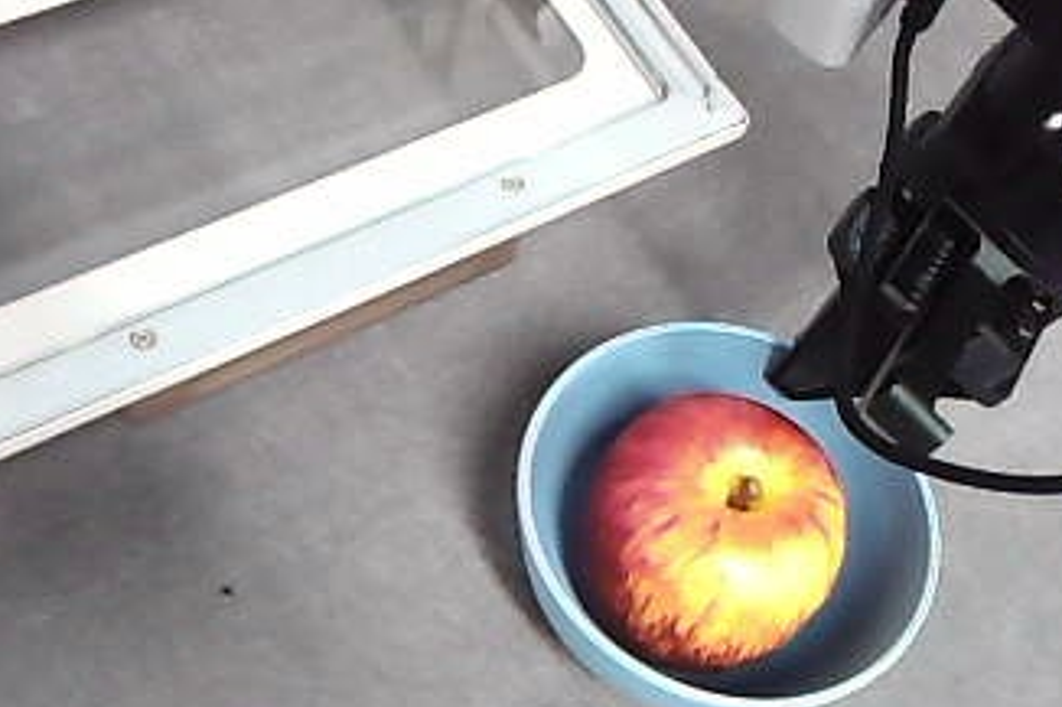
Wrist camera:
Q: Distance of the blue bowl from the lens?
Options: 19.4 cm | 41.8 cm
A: 41.8 cm
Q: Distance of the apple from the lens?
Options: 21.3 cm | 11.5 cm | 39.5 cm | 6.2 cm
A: 39.5 cm
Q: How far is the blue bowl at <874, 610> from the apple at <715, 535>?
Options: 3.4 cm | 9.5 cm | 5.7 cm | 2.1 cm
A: 5.7 cm
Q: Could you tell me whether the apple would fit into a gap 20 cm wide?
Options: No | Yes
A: Yes
